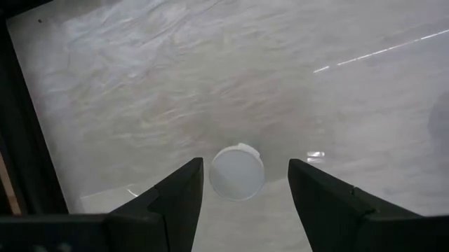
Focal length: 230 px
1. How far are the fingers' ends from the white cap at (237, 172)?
0.006 m
